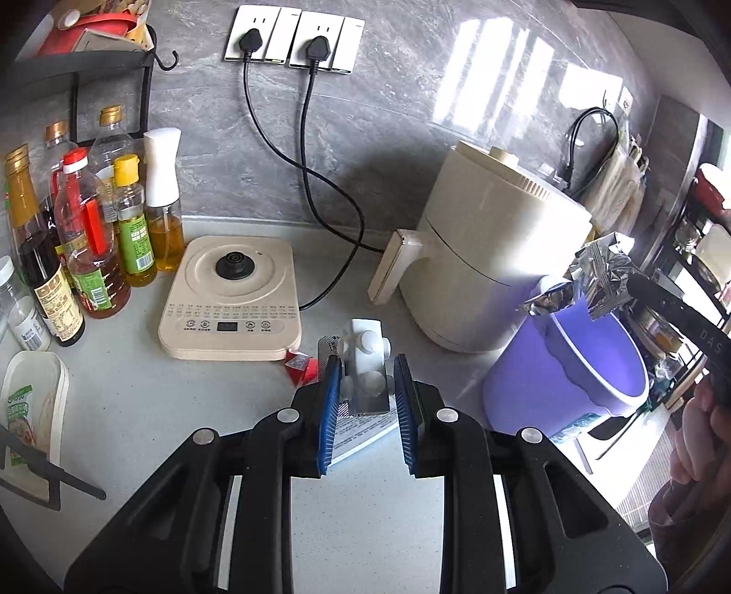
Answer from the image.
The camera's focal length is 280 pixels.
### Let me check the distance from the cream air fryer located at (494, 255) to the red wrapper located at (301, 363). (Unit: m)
approx. 0.241 meters

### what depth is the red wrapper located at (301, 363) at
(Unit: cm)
approx. 29.2 centimeters

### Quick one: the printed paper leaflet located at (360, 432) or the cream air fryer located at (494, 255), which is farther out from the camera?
the cream air fryer

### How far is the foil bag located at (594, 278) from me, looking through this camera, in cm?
approx. 15.5 centimeters

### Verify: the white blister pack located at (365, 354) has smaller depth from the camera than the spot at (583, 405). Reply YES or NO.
YES

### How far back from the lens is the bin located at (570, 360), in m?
approx. 0.188 meters

